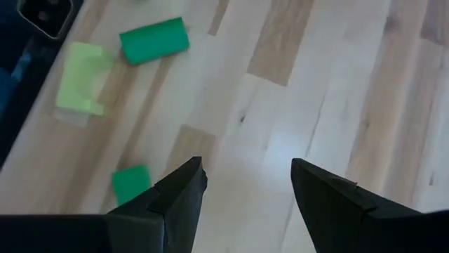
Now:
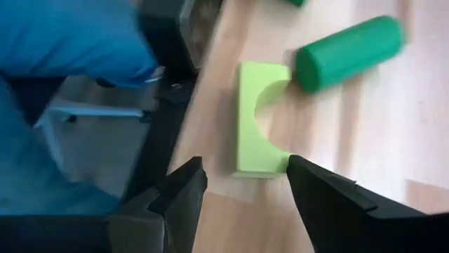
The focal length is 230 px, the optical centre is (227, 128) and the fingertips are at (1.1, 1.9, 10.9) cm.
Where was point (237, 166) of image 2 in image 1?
[55, 103]
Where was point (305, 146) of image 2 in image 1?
[124, 97]
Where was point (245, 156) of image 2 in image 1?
[63, 98]
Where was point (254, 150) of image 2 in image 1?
[70, 96]
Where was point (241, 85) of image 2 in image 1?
[68, 56]
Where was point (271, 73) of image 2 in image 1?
[88, 50]
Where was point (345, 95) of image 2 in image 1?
[161, 66]
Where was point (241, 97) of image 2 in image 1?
[66, 64]
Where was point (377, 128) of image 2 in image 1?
[175, 90]
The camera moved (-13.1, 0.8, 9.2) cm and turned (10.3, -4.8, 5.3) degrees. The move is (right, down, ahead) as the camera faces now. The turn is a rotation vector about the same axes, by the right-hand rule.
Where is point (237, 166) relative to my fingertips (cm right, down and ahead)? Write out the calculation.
Match in image 1: (55, 103)
Lens distortion: small
Corrected for the turn = (55, 103) rotated by (-10.3, 4.8, -5.3) degrees = (83, 159)
Shift in x = 83 - 237 = -154 px
Pixels from centre = 83 - 227 = -144 px
Depth = (focal length × move right - pixels from centre × move ahead) / shift = (230 × (-13.1) - (-144) × 9.2) / (-154) = (-3013 - (-1324.8)) / (-154) = -1688.2 / (-154) = 11.0 cm
Right of the camera = (x - centre x) × depth / focal length = (237 - 227) × 11.0 / 230 = 0.5 cm
Down from the camera = (y - centre y) × depth / focal length = (166 - 128) × 11.0 / 230 = 1.8 cm
From the fingertips = (right, down, depth) - fingertips = (0.5, 1.8, 11.0) - (1.1, 1.9, 10.9) = (-0.6, -0.1, 0.1) cm
Between the fingers? yes
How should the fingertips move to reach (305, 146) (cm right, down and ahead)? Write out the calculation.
Match in image 1: (124, 97)
Lens distortion: small
Corrected for the turn = (124, 97) rotated by (-10.3, 4.8, -5.3) degrees = (146, 147)
Shift in x = 146 - 305 = -159 px
Pixels from centre = 146 - 227 = -81 px
Depth = (focal length × move right - pixels from centre × move ahead) / shift = (230 × (-13.1) - (-81) × 9.2) / (-159) = (-3013 - (-745.2)) / (-159) = -2267.8 / (-159) = 14.3 cm
Right of the camera = (x - centre x) × depth / focal length = (305 - 227) × 14.3 / 230 = 4.8 cm
Down from the camera = (y - centre y) × depth / focal length = (146 - 128) × 14.3 / 230 = 1.1 cm
From the fingertips = (right, down, depth) - fingertips = (4.8, 1.1, 14.3) - (1.1, 1.9, 10.9) = (3.7, -0.8, 3.4) cm
Between the fingers? no
